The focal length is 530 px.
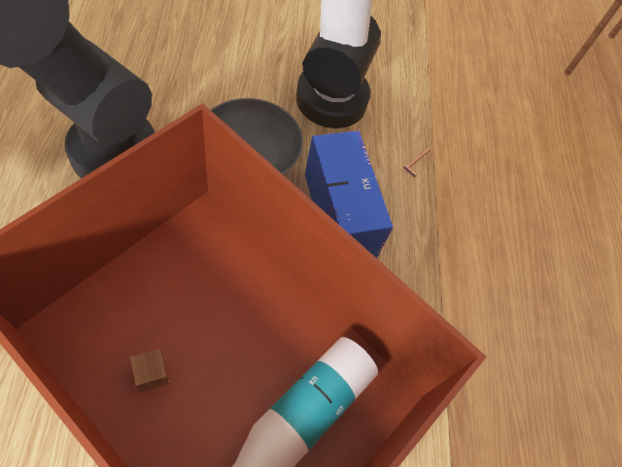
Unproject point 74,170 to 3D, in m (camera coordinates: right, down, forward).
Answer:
(-0.321, -0.085, 0.727)

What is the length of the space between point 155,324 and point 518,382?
1.265m

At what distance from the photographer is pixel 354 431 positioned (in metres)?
0.611

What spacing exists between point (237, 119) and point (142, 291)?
297mm

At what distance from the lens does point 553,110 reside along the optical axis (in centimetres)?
213.8

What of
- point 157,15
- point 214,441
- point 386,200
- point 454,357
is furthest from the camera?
point 157,15

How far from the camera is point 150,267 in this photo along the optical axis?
2.219 ft

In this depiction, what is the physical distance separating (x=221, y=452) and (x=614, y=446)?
138.5 centimetres

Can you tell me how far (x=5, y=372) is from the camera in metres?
0.597

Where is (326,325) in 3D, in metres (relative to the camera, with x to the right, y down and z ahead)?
(0.019, 0.115, 0.668)

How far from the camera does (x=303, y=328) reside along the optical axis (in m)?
0.663

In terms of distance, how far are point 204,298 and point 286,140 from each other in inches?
10.59

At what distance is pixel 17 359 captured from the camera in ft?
1.455

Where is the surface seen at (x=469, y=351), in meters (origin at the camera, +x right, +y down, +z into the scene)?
(0.149, 0.111, 0.501)

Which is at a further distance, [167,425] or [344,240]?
[167,425]

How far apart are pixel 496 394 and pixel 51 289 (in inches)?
51.56

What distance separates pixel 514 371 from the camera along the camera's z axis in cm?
158.5

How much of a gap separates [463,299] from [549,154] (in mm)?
743

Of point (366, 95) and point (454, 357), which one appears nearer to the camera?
point (454, 357)

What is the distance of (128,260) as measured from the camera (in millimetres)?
677

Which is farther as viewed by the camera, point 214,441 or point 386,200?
point 386,200

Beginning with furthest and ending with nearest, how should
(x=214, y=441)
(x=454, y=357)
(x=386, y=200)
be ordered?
(x=386, y=200) > (x=214, y=441) > (x=454, y=357)

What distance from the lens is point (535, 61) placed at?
226.6 cm
